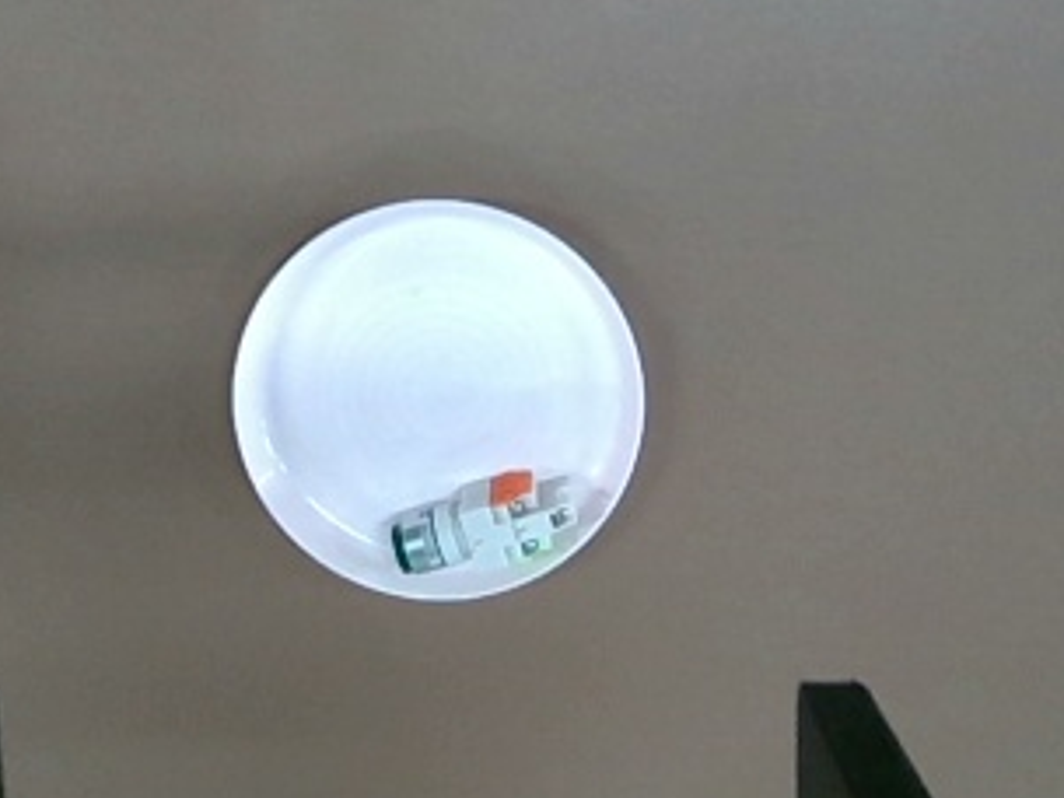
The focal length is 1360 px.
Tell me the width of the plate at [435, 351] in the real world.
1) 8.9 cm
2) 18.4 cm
2) 18.4 cm

